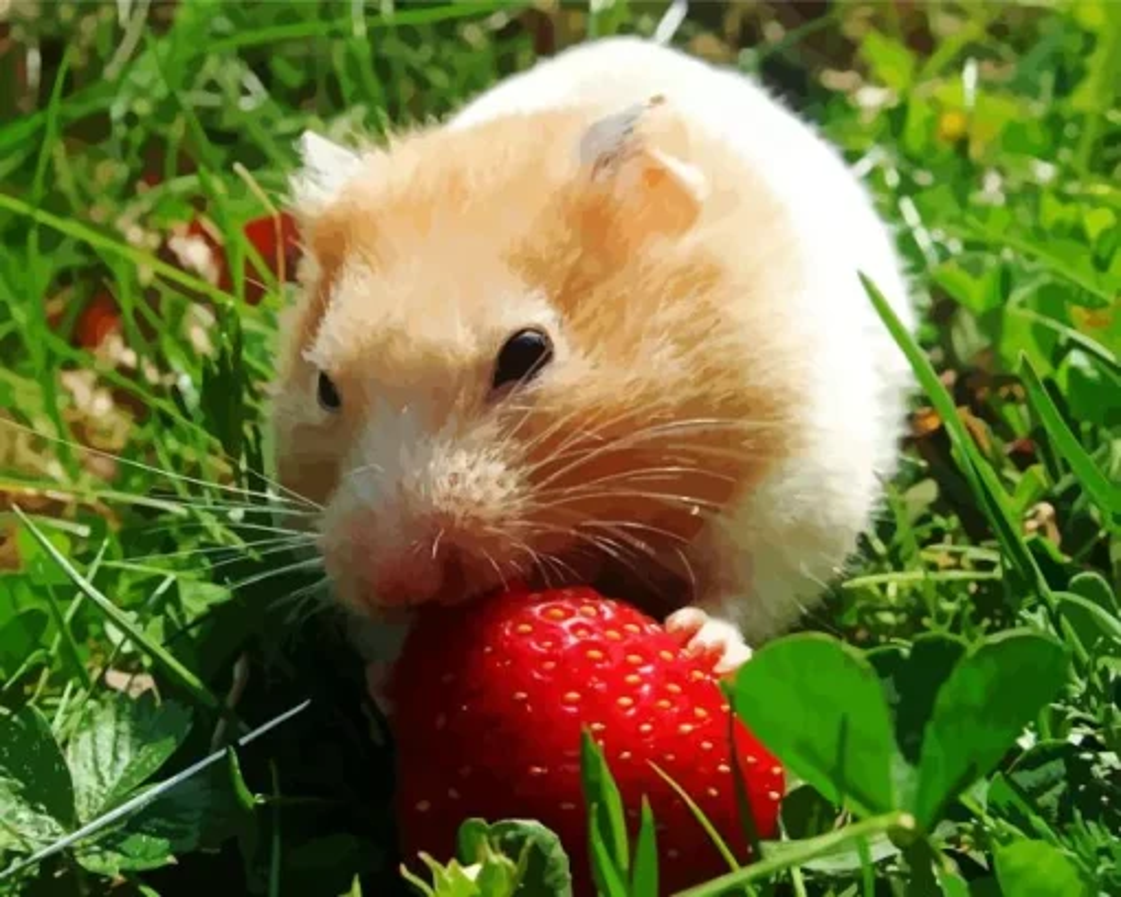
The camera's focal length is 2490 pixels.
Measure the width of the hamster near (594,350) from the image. ~2.7 in
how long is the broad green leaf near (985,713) ~0.8 in
